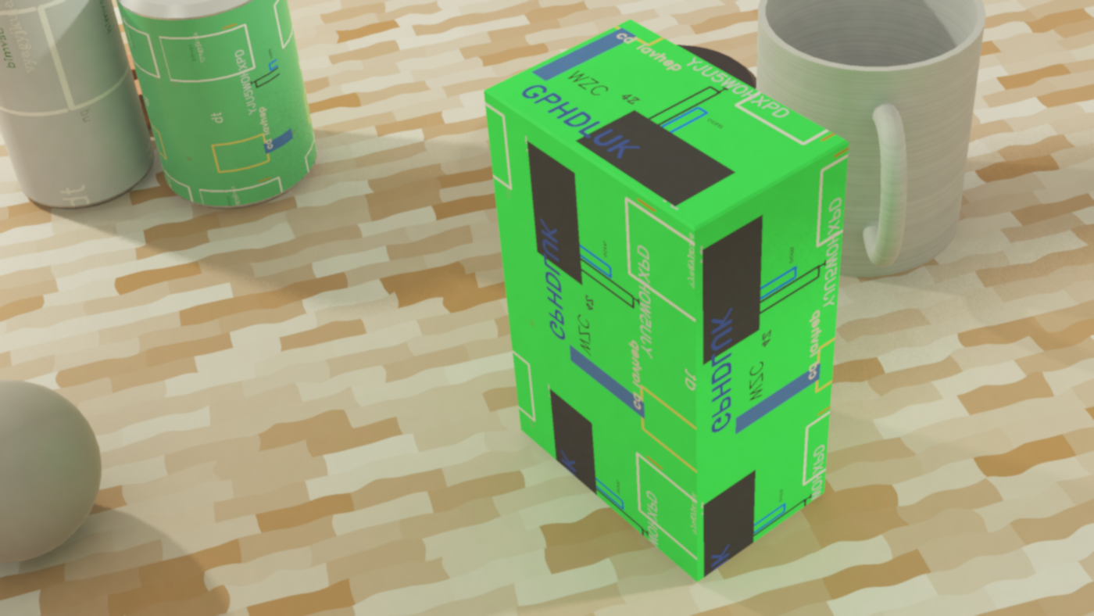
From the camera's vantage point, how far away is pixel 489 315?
0.68 m

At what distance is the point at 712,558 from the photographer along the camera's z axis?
55.9cm

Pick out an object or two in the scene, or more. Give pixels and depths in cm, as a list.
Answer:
- mug (883, 112): 61.6 cm

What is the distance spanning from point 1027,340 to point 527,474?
21.3 centimetres

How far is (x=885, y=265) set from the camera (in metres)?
0.64

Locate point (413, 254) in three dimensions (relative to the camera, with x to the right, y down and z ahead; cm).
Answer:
(-6.0, -2.4, 71.4)

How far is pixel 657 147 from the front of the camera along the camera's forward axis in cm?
48.9

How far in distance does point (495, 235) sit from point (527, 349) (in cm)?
14.4

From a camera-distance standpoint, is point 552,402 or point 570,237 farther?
point 552,402

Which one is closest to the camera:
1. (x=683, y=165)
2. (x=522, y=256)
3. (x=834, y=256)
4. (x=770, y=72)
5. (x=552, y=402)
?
(x=683, y=165)

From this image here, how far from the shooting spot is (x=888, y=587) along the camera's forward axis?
0.56 metres

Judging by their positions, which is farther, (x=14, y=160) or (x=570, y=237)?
(x=14, y=160)

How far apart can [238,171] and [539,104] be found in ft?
0.85

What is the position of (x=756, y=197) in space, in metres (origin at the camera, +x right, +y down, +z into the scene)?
(0.062, -0.033, 0.468)

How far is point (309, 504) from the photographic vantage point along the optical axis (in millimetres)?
603

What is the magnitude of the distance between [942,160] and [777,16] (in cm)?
9.4

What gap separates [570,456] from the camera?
59.9 centimetres

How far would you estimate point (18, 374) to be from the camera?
2.200 feet
